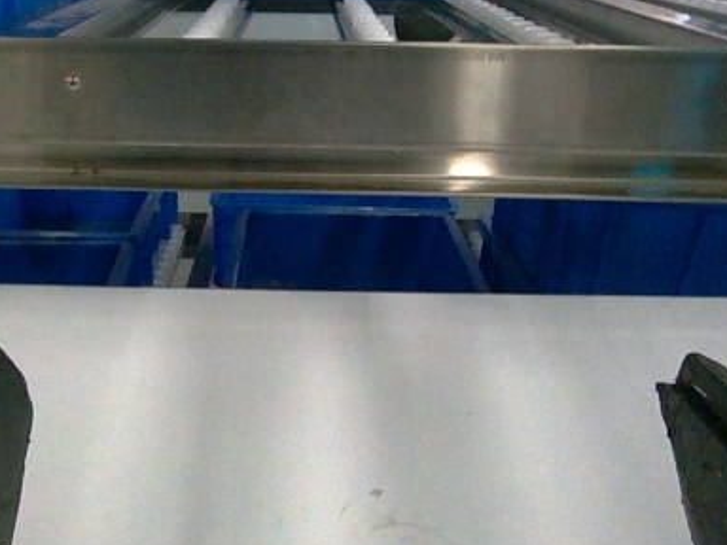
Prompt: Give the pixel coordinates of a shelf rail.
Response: (267, 110)

